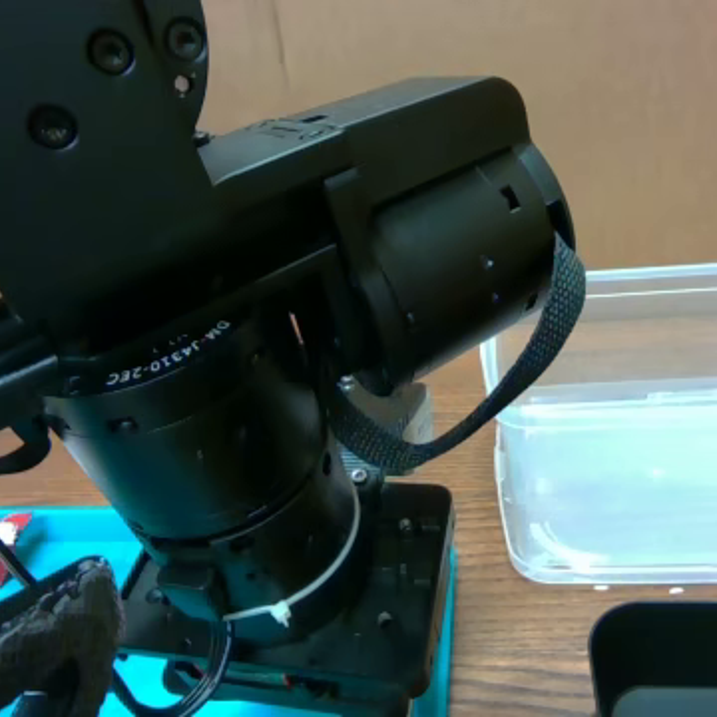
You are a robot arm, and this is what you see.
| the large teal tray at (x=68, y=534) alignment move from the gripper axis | Left: 0.22 metres / down: 0.20 metres. |
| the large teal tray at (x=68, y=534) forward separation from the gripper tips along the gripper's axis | 0.24 metres. |
